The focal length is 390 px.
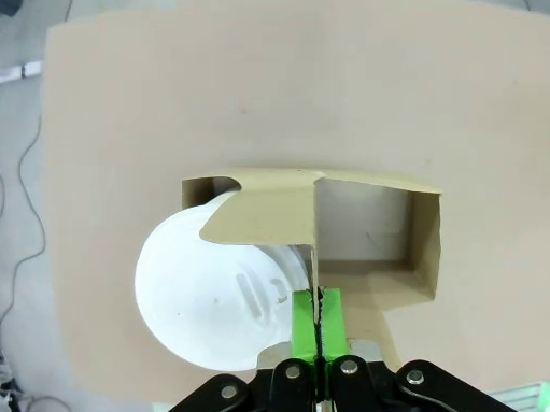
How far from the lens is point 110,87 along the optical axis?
519 mm

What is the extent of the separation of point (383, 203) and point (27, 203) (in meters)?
1.668

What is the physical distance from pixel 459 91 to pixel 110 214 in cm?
51.9

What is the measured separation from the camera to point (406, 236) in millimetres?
498

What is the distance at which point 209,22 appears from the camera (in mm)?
497

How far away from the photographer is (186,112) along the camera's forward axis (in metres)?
0.512

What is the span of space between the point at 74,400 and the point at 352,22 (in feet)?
6.560

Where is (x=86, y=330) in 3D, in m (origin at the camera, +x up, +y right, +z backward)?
(-0.197, -0.305, -0.557)

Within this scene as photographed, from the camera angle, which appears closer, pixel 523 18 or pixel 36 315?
pixel 523 18

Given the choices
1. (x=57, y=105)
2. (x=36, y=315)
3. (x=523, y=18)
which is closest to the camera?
(x=523, y=18)

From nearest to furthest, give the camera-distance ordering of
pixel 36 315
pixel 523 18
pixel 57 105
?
pixel 523 18
pixel 57 105
pixel 36 315

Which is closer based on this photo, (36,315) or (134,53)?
(134,53)

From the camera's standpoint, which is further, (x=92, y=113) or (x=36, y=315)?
(x=36, y=315)

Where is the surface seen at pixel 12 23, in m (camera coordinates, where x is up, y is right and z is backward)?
(0.962, -1.376, -1.548)

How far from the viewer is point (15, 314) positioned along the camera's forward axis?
1610mm

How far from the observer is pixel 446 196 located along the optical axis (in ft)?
1.603

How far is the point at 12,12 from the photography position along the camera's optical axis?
1541 mm

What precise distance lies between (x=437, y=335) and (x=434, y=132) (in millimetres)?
286

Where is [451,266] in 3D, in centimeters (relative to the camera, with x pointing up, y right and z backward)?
(-8.2, 24.3, -49.6)

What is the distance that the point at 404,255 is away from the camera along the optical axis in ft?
1.641

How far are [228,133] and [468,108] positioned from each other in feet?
1.072

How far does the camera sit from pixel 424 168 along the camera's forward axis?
0.488 m

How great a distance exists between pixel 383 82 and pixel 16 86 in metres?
1.790
